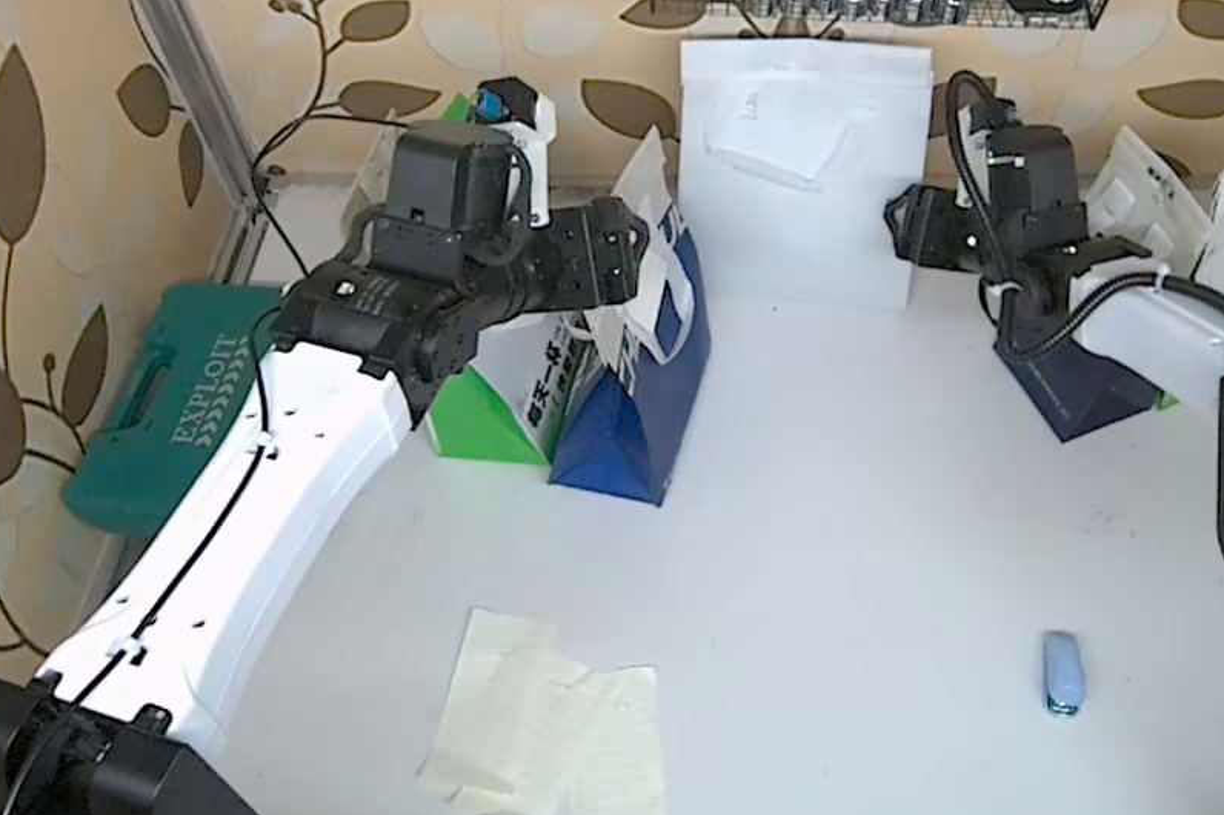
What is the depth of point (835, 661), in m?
0.90
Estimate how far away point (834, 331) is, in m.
1.09
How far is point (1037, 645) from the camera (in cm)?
90.1
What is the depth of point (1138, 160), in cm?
88.7
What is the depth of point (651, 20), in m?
1.11
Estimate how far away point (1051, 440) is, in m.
1.02
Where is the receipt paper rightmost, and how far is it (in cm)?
(1011, 774), 84.4 cm
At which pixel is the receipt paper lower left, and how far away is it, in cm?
(617, 749), 85.9 cm
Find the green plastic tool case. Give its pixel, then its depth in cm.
(185, 326), 105.0 cm
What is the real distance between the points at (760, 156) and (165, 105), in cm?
60.0
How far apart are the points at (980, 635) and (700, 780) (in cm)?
24.8
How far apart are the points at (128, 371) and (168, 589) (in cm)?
68.0
